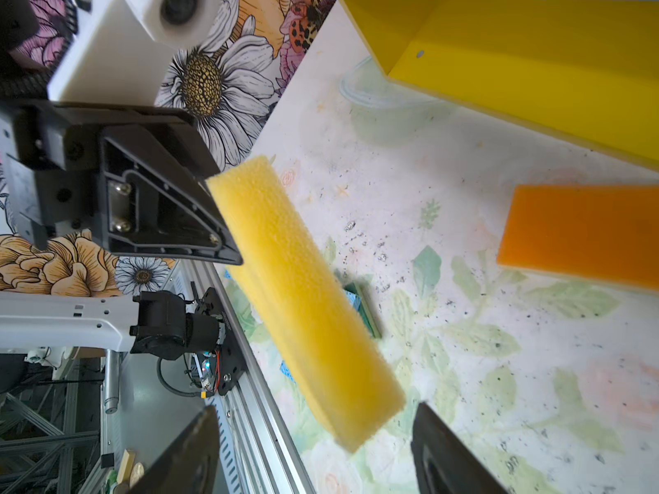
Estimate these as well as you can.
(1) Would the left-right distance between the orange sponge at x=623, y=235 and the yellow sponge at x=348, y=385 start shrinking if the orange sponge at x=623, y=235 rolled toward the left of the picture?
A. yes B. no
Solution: A. yes
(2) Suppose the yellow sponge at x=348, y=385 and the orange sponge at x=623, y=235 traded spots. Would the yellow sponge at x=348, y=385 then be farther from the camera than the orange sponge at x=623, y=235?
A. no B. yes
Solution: B. yes
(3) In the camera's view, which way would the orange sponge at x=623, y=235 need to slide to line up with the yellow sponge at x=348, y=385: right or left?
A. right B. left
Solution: B. left
